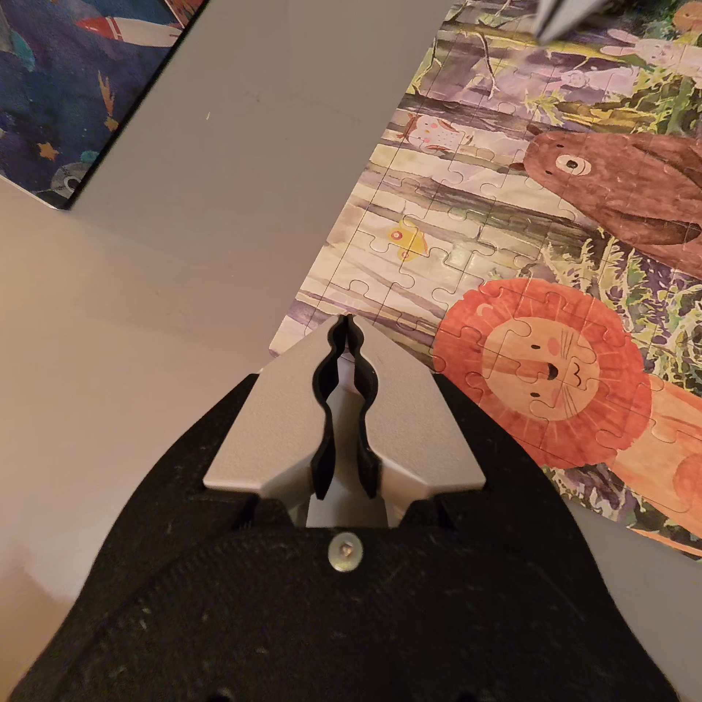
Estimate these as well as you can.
What's the range from the camera to pixel x=674, y=284?
147 mm from the camera.

What's the range from the camera to pixel x=536, y=576?
47 mm from the camera.

What's the range from the camera to pixel x=325, y=121?
182 mm from the camera.

What's the range from the camera to pixel x=479, y=222?
161 mm from the camera.

What's the range from the camera to pixel x=660, y=494?
129 mm from the camera.

What's the range from the camera to pixel x=335, y=520?
136 mm from the camera.

Quick check: how far is pixel x=325, y=121 from pixel x=335, y=520?
Around 225 mm.

